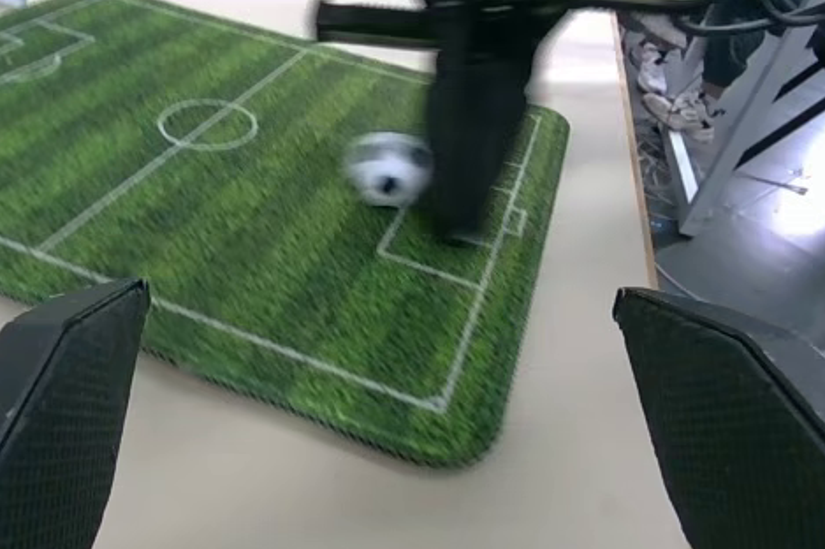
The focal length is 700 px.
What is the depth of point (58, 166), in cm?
21.8
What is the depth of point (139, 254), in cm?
19.0
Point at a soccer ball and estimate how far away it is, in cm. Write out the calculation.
Position in the image: (387, 168)
Edges: (383, 207), (390, 131)
Size in pixels = sqrt((390 - 383)**2 + (207 - 131)**2) = 76 px
True size ~ 2.6 cm
Distance = focal length * true size / size in pixels = 700 * 2.6 / 76 = 23.9 cm
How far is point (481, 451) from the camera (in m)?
0.16
